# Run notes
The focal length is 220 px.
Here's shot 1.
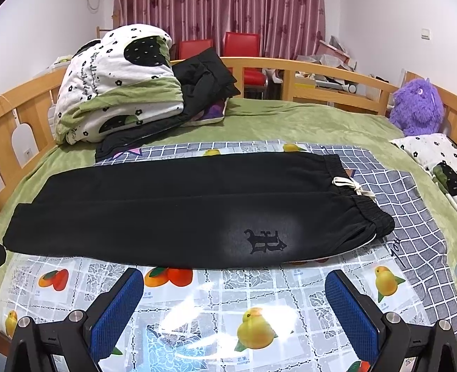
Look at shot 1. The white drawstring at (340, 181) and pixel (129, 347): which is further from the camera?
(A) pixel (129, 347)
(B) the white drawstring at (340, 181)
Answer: B
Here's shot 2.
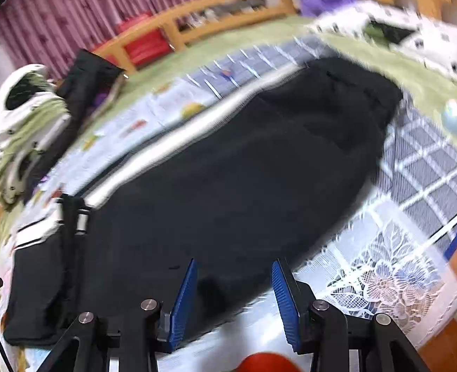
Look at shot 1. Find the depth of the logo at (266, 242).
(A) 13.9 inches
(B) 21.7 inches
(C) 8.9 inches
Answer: A
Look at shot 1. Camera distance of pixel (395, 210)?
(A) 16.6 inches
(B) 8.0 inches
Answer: A
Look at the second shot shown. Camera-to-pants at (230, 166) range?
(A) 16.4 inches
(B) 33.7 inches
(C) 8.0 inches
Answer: C
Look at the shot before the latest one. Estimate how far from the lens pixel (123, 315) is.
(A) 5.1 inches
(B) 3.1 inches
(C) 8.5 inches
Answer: B
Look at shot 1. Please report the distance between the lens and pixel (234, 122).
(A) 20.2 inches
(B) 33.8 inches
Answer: B
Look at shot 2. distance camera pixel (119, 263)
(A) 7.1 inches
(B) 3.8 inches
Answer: A
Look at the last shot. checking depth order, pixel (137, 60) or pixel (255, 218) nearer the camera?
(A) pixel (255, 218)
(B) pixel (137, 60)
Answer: A
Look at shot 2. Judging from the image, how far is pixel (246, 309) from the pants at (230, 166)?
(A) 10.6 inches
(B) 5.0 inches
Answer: B
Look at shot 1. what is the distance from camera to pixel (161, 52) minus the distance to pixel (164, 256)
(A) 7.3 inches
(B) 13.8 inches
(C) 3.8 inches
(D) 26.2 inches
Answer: B
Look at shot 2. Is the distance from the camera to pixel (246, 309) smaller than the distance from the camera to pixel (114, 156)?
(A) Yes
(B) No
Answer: A
